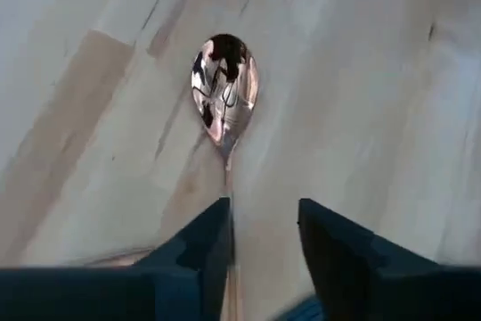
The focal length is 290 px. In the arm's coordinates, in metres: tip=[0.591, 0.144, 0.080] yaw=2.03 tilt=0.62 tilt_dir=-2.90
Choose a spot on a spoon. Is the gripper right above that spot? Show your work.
Spoon: at (225, 85)
Going straight down, the gripper lands at: (243, 222)
Offset right in the image ≈ -0.013 m
Offset up in the image ≈ 0.080 m
Image right, in the arm's axes = (cos(yaw), sin(yaw)) = (cos(2.03), sin(2.03)) = (-0.443, 0.896)
Image up, in the arm's axes = (-sin(yaw), cos(yaw)) = (-0.896, -0.443)
Move = offset right × image right + offset up × image up = -0.013 × (-0.443, 0.896) + 0.080 × (-0.896, -0.443) = (-0.066, -0.047) m
Target = tip + move = (0.591, 0.144) + (-0.066, -0.047) = (0.525, 0.097) m
Length of the move = √((-0.066)² + (-0.047)²) = 0.081 m
Lined up (within 0.02 m)? 0.081 ≥ 0.02, so no
